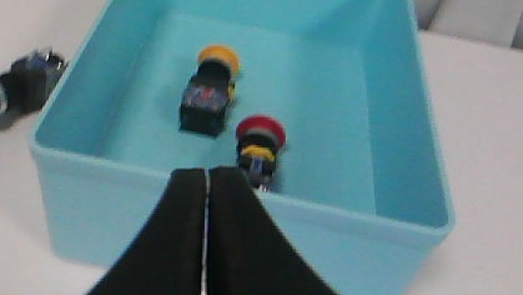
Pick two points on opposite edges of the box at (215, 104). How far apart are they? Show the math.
Real span ≈ 23.3 cm
Edge pixels: (65, 74), (438, 149)
Span in the image = √((438 - 65)² + (149 - 74)²) = 380 px
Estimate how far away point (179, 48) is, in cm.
58.9
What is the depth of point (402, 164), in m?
0.420
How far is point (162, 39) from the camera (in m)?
0.596
